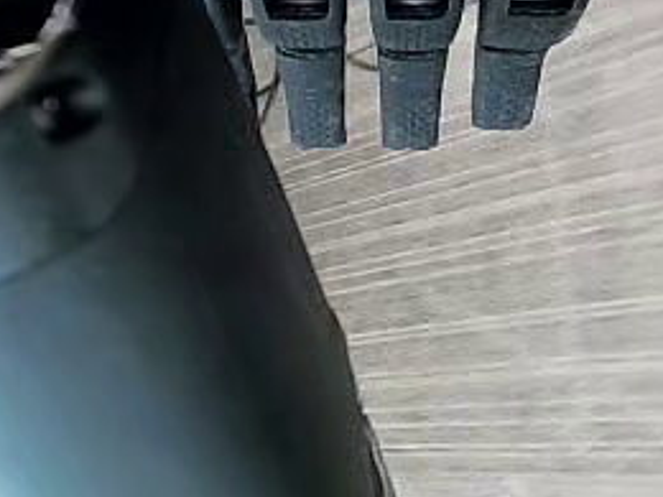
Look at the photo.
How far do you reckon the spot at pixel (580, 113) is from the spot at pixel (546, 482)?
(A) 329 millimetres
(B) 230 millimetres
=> A
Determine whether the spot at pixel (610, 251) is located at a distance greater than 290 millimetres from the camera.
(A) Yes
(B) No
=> A
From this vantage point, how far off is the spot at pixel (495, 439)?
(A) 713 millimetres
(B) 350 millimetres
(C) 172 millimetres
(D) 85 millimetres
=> A
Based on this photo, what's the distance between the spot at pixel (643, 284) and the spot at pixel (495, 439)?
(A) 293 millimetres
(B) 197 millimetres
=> B
